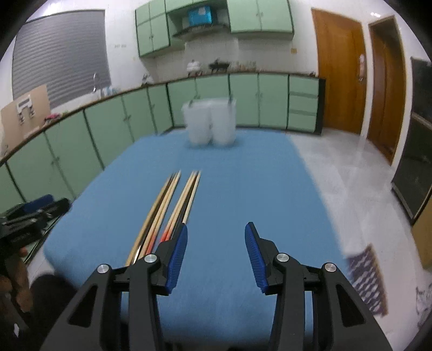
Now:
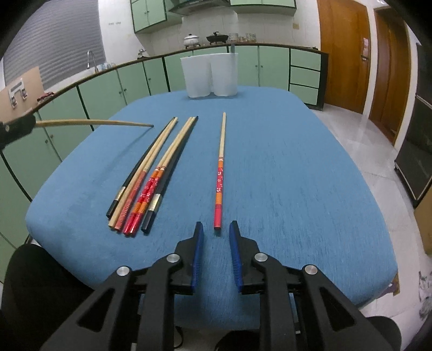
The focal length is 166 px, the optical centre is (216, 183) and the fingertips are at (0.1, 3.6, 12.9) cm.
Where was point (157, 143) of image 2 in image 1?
[164, 203]
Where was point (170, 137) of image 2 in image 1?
[174, 197]
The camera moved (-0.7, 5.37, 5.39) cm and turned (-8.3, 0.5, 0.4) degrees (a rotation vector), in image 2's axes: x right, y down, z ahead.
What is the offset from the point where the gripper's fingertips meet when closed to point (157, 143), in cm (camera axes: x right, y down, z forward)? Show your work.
Same point in image 1: (164, 203)
Lens distortion: too large to triangulate
Depth by eye ~ 23.0 cm
Right of the camera ~ -8.7 cm
Down from the camera ~ -6.0 cm
From the fingertips = (right, down, depth) - fingertips = (-8.7, -6.0, 23.0) - (0.1, 3.6, 12.9) = (-8.8, -9.6, 10.1) cm
Would closing now pinch that exact spot? no
